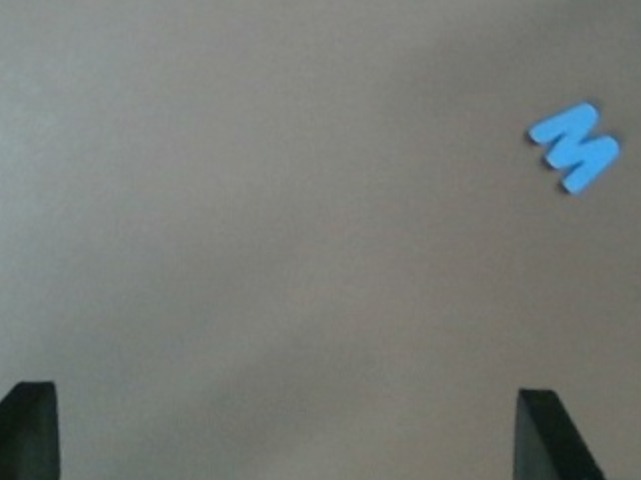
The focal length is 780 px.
(1) In camera terms, does the TCP go up or down to point at the blue letter at <585, 155>? Return JSON.
Solution: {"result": "up"}
(2) Is the tool tip left of the blue letter at <585, 155>? Return JSON.
Solution: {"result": true}
(3) Distance the end effector must still advance to come level with the blue letter at <585, 155> (cm)? Return JSON.
Solution: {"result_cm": 20.8}
